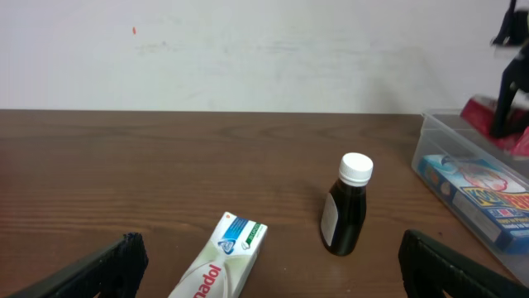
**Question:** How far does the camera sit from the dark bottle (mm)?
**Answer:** 265

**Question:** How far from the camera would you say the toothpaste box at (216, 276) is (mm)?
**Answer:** 234

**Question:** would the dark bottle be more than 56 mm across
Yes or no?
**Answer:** No

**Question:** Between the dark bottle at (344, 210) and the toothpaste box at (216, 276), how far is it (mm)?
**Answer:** 135

